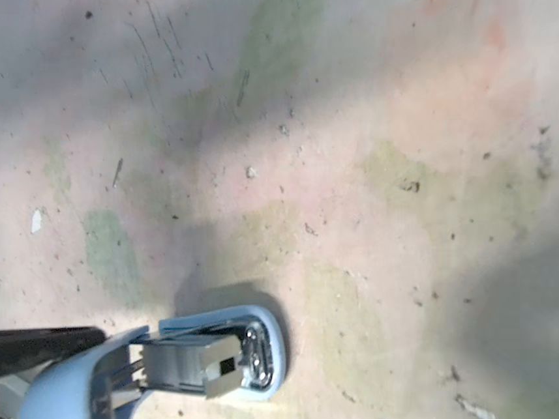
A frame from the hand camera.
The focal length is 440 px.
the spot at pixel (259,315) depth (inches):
5.9
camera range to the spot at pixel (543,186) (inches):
3.8
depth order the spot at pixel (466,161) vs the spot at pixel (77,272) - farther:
spot at pixel (77,272)
